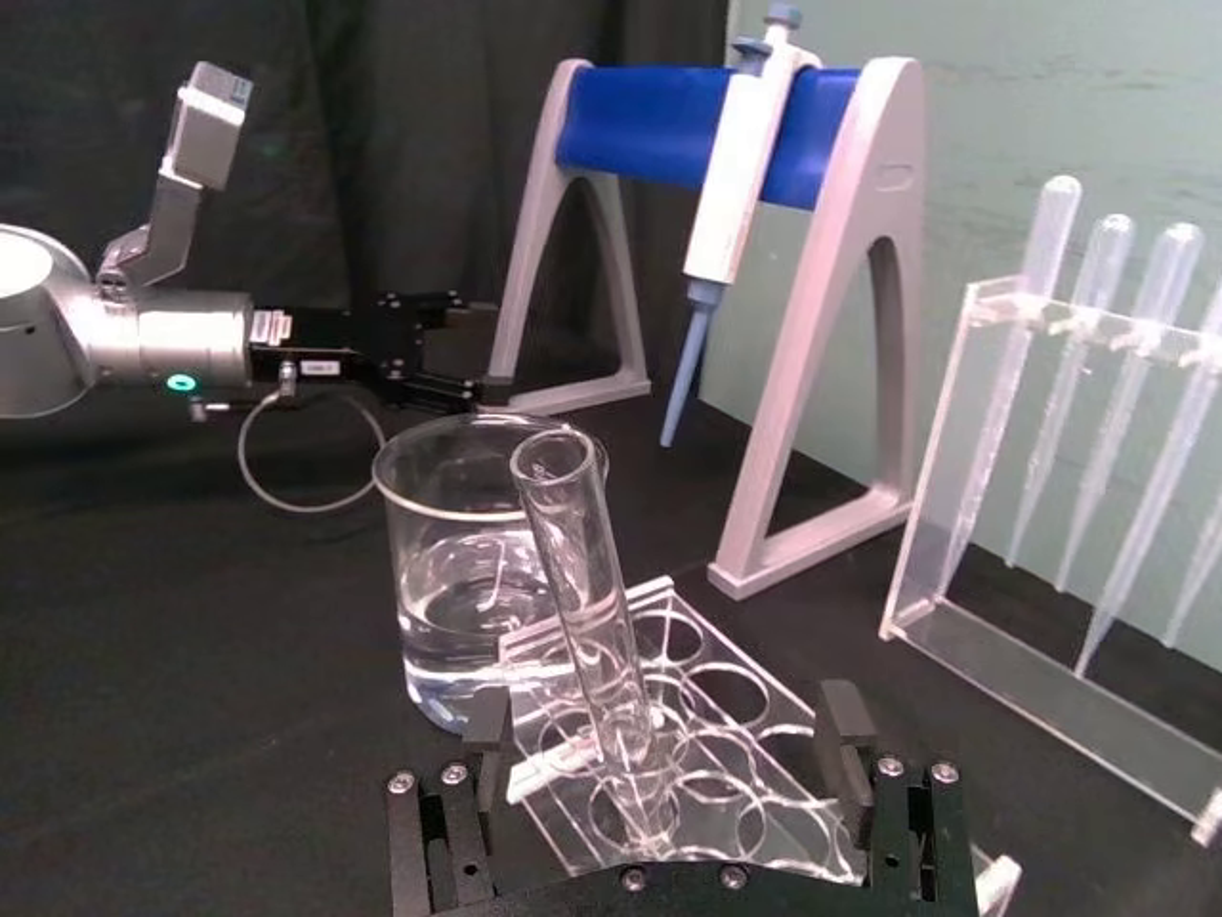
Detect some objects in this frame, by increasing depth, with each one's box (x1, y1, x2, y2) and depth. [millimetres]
glass test tube: [510, 428, 664, 835]; 184 mm
plastic transfer pipette: [1056, 224, 1203, 590]; 273 mm
white pipette: [1075, 294, 1222, 676]; 276 mm
glass beaker: [372, 413, 569, 732]; 278 mm
plastic transfer pipette: [1004, 214, 1134, 565]; 290 mm
clear acrylic rack: [880, 277, 1222, 844]; 291 mm
plastic transfer pipette: [938, 176, 1083, 594]; 292 mm
clear acrylic rack: [500, 577, 1020, 917]; 304 mm
blue pipette stand: [489, 57, 926, 598]; 352 mm

